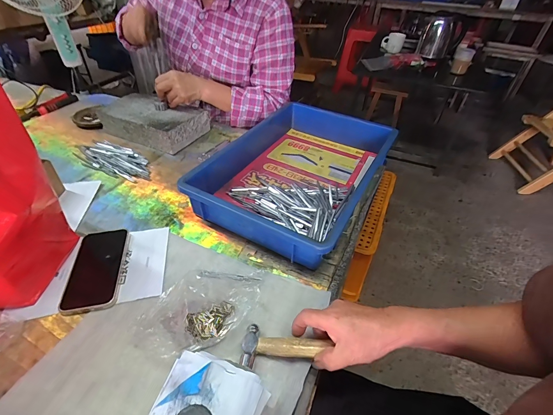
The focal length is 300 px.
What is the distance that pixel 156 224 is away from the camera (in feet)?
1.76

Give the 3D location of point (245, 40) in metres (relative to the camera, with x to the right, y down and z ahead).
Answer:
(-0.077, -0.414, 0.740)

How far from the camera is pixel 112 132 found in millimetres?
750

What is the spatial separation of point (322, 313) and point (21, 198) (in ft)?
1.28

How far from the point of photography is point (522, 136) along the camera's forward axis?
1390mm

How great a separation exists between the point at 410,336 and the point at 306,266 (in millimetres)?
191

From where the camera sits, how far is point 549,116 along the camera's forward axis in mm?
1316

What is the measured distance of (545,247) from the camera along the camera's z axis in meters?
1.14

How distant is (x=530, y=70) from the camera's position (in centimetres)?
153.4

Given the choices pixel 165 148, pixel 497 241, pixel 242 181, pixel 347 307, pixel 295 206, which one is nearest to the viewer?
pixel 347 307

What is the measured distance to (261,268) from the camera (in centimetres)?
47.9

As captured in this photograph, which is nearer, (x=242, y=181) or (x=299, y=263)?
(x=299, y=263)

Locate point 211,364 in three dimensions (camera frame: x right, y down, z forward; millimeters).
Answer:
(-71, 170, 322)

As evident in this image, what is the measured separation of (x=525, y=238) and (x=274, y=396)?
4.274 feet

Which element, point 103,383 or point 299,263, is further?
point 299,263

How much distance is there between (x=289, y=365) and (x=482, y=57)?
1845mm

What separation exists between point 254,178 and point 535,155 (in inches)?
61.51

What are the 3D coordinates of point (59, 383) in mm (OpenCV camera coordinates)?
(-249, 202, 340)

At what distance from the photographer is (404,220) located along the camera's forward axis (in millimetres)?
1301

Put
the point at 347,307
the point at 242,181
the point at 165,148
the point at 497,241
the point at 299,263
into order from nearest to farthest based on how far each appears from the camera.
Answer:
1. the point at 347,307
2. the point at 299,263
3. the point at 242,181
4. the point at 165,148
5. the point at 497,241

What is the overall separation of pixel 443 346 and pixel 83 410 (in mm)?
396

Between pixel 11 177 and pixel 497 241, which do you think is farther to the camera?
pixel 497 241

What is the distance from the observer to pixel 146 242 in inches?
19.76
